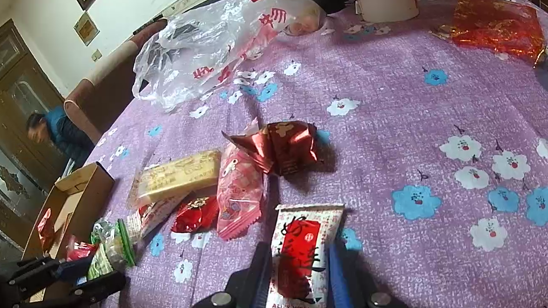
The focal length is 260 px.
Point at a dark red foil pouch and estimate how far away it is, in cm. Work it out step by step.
Position in the image: (197, 216)
Edges: (192, 200), (196, 231)
Apparent span = √((196 − 192)² + (231 − 200)²) = 31 px
Real span ≈ 2.2 cm
Depth = focal length × real span / apparent span = 260 × 2.2 / 31 = 18.5 cm
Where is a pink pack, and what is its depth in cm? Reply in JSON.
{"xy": [240, 180], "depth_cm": 16.2}
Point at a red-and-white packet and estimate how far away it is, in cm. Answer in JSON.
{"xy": [303, 231], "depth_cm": 13.1}
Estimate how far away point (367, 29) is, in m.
0.28
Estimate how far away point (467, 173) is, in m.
0.12
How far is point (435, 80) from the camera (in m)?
0.18
